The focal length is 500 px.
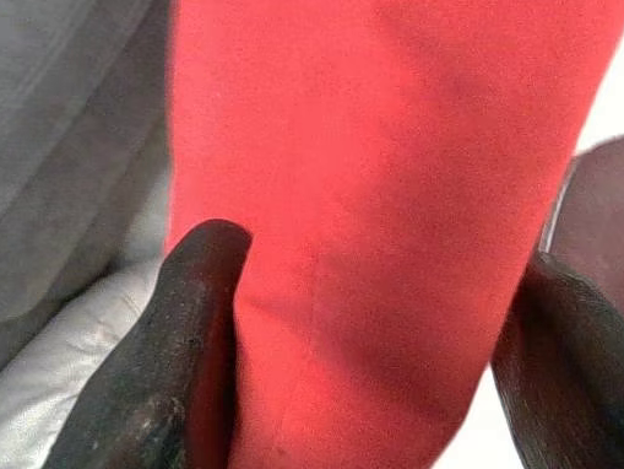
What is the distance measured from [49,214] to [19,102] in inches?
3.41

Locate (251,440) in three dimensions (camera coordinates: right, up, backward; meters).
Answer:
(-0.008, -0.028, -0.068)

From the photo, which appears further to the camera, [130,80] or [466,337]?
[130,80]

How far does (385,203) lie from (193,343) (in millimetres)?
29

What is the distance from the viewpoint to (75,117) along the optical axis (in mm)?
348

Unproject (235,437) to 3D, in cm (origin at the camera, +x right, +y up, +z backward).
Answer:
(-1.0, -2.8, -6.8)

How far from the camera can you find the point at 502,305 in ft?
0.22

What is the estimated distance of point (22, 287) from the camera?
38.5cm

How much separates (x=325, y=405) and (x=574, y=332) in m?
0.03

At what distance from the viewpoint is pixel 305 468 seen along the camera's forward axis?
0.225ft

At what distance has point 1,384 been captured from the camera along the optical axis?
40.5 cm

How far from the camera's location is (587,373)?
0.06 meters

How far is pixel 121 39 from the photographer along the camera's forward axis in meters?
0.35

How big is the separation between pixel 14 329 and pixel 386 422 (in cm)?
41.9

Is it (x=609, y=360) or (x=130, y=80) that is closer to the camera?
(x=609, y=360)

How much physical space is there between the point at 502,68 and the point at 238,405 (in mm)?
55

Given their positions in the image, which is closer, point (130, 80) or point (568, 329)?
point (568, 329)

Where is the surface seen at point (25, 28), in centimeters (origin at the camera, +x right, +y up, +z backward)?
(-17.7, 12.7, -30.9)

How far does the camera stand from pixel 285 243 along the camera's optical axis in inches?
2.72

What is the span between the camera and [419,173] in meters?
0.06
